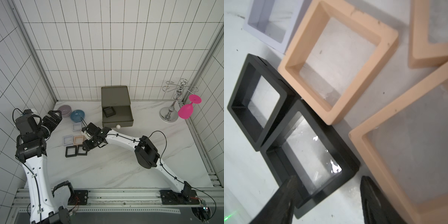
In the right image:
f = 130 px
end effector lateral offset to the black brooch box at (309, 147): 0.020m left
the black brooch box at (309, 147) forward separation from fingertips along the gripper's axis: 0.032m
